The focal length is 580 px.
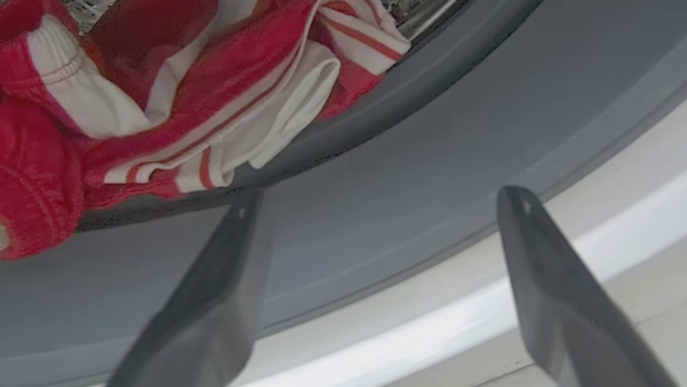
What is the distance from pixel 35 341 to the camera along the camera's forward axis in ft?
0.596

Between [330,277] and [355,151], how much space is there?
0.041 meters

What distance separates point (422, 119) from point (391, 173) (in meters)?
0.020

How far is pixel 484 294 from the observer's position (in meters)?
0.226

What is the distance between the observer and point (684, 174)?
0.189m

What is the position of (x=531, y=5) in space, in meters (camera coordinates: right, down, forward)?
(0.050, -0.049, 0.144)

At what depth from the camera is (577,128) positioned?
141 millimetres

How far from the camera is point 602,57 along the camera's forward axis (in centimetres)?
13.1

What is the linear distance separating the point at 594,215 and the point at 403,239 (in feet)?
0.254

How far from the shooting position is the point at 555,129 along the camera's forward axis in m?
0.146

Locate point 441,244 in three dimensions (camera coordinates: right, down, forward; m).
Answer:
(0.029, 0.015, 0.171)

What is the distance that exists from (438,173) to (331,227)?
3.9cm

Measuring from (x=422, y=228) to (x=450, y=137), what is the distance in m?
0.029

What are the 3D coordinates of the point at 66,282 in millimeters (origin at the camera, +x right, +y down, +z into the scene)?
(-89, 28, 193)

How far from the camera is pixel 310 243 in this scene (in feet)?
0.621

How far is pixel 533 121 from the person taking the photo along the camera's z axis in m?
0.150

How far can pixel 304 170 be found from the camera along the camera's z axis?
0.201 meters
